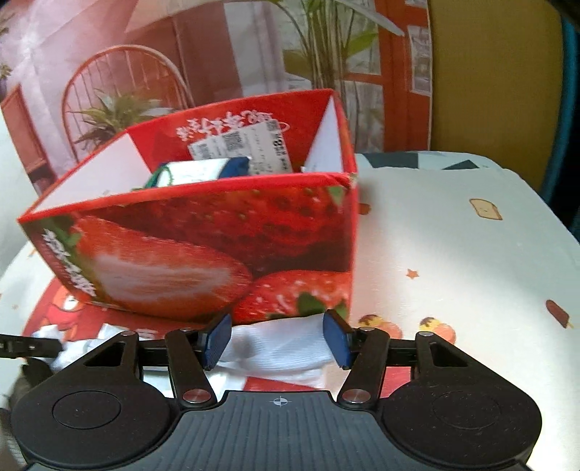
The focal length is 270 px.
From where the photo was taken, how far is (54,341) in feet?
0.71

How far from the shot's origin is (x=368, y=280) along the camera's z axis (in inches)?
9.00

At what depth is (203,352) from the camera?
3.39 inches

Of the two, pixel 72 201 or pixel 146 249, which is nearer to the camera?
pixel 146 249

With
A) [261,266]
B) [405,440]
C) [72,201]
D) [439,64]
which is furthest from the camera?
[439,64]

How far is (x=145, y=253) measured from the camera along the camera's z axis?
167 mm

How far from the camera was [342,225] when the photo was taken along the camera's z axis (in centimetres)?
12.6

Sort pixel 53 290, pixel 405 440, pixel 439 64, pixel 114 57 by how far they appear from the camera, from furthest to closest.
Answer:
pixel 114 57, pixel 439 64, pixel 53 290, pixel 405 440

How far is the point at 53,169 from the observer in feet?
2.09

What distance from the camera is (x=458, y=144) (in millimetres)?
459

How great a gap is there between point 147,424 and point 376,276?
8.70 inches

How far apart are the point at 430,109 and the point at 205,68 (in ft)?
1.55

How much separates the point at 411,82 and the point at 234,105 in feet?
1.22

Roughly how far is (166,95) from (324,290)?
1.876ft

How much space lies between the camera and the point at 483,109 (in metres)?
0.38

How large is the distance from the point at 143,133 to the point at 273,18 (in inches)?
13.02

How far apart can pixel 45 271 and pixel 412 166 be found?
62.3cm

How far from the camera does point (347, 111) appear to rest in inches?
19.19

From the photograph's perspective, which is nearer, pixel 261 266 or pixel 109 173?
pixel 261 266

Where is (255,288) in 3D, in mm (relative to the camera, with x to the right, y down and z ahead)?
(-14, 24, 171)

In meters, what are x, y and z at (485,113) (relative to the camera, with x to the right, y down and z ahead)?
(0.432, -0.285, 0.380)

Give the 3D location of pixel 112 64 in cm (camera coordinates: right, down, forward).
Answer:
(-38.5, -43.7, 43.2)

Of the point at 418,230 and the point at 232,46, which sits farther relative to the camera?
the point at 232,46
